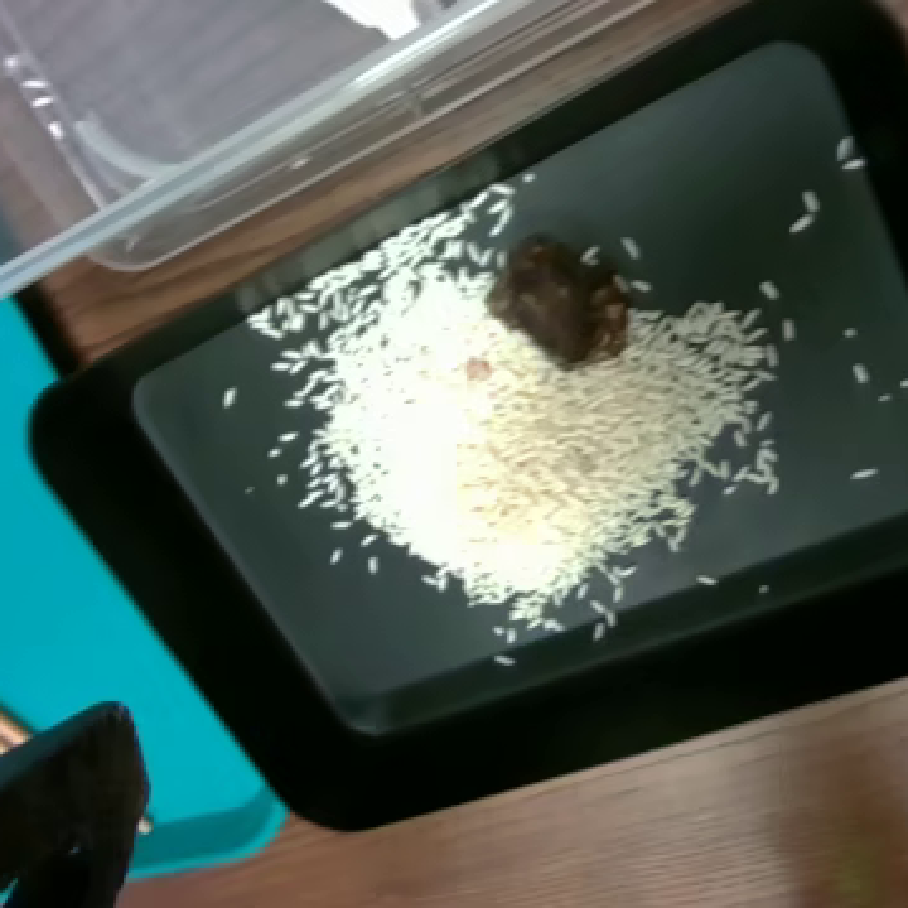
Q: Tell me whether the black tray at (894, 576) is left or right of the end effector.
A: right
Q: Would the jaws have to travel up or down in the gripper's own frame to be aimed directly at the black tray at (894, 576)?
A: down
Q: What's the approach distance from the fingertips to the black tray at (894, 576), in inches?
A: 6.2
